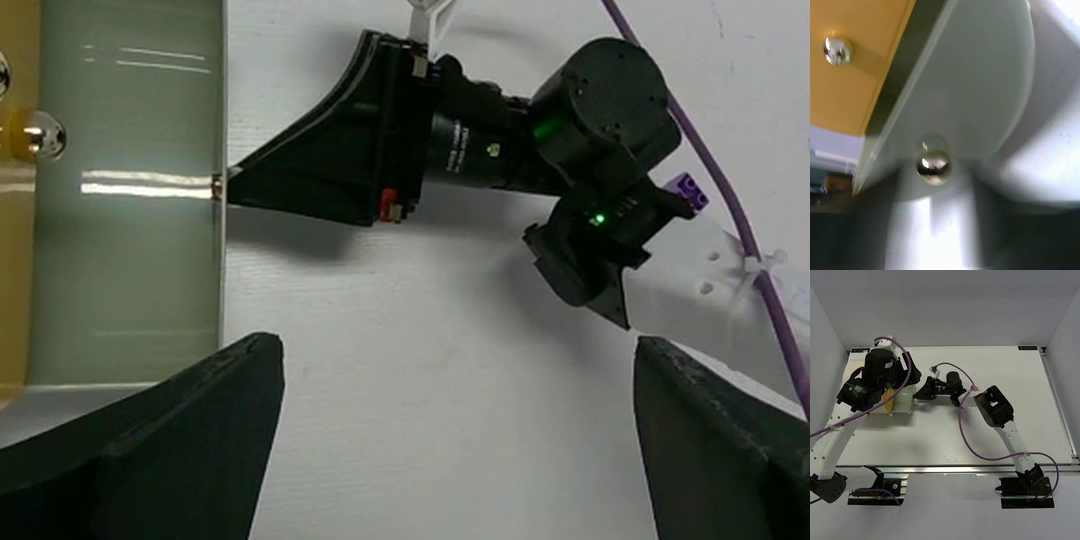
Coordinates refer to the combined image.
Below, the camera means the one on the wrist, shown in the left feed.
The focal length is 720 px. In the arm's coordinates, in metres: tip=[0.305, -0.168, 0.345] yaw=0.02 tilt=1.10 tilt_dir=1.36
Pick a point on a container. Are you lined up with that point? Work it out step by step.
Container: at (117, 174)
Spot straight below the gripper: (251, 376)
Offset right in the image ≈ -0.085 m
Offset up in the image ≈ 0.119 m
Image right, in the arm's axes = (cos(yaw), sin(yaw)) = (cos(0.02), sin(0.02)) = (1.000, 0.020)
Image up, in the arm's axes = (-sin(yaw), cos(yaw)) = (-0.020, 1.000)
Move = offset right × image right + offset up × image up = -0.085 × (1.000, 0.020) + 0.119 × (-0.020, 1.000) = (-0.087, 0.117) m
New position = tip + move = (0.305, -0.168) + (-0.087, 0.117) = (0.218, -0.051) m
Distance to move = √((-0.087)² + 0.117²) = 0.146 m
Lined up (within 0.02 m)? 0.146 ≥ 0.02, so no
